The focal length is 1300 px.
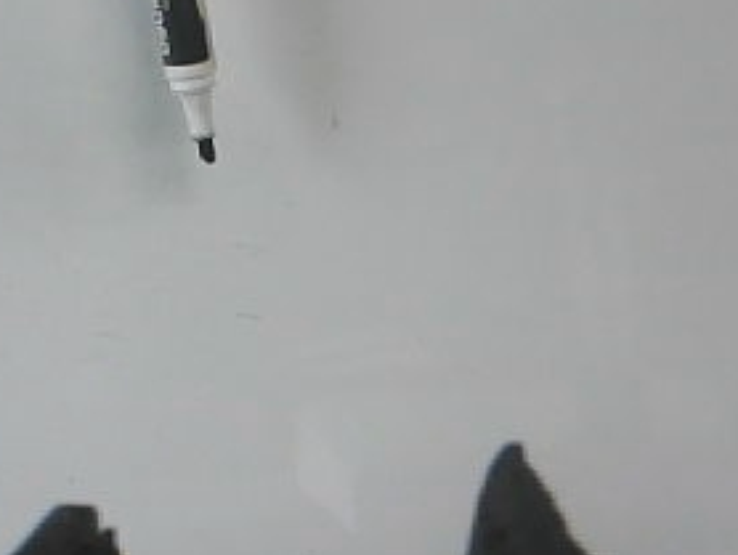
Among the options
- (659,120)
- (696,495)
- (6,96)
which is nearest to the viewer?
(6,96)

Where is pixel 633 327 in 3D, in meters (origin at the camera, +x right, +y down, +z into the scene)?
(0.088, 0.017, 0.443)

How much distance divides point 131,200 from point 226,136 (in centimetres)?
3.6

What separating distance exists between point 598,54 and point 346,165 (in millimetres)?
84

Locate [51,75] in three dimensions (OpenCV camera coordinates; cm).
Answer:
(-9.5, -6.0, 38.7)

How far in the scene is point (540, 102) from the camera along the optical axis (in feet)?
1.34

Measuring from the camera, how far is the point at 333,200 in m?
0.41

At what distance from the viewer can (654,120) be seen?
0.41 meters

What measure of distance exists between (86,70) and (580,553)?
1.020 ft

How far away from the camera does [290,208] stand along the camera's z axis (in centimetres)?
41.2

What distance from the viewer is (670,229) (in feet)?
1.41

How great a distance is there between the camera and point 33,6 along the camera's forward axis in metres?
0.38

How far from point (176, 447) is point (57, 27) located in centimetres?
14.6

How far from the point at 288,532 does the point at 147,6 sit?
7.48 inches

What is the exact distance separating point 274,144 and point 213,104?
0.02 m

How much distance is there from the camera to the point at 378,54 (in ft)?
1.30

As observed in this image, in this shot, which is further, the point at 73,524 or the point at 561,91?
the point at 561,91

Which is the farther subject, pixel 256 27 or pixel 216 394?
pixel 216 394

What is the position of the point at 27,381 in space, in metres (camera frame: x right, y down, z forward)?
(-0.112, 0.034, 0.423)

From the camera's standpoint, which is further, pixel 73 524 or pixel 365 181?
pixel 365 181

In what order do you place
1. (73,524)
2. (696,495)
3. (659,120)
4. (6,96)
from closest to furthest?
(73,524) < (6,96) < (659,120) < (696,495)

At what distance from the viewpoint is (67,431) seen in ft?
1.42

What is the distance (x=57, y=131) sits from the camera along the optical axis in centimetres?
39.3
